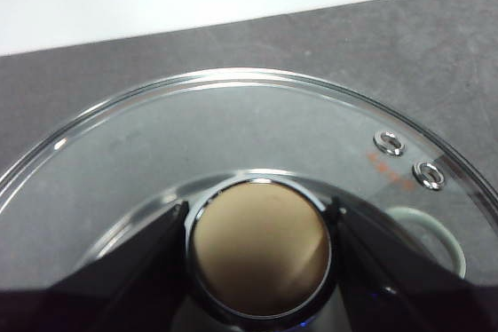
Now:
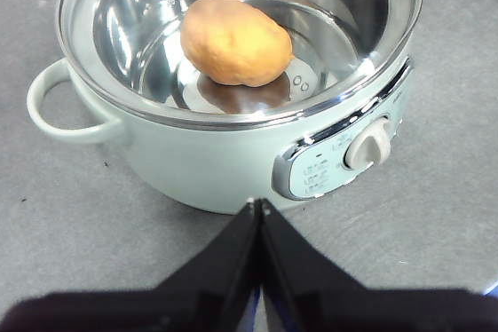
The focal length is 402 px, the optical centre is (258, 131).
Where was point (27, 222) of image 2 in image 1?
out of view
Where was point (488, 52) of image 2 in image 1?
out of view
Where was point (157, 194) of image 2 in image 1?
out of view
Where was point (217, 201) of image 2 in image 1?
out of view
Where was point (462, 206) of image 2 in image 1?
out of view
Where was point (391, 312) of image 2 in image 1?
on the gripper
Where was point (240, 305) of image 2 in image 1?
on the gripper
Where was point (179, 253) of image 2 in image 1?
out of view
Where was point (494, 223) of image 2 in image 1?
out of view
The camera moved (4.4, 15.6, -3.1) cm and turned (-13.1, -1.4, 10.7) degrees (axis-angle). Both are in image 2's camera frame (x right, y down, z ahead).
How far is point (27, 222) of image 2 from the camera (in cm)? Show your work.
In image 1: out of view, so can't triangulate
Estimated depth ≈ 34.1 cm
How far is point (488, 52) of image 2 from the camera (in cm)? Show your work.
In image 1: out of view, so can't triangulate
Estimated depth ≈ 40.0 cm
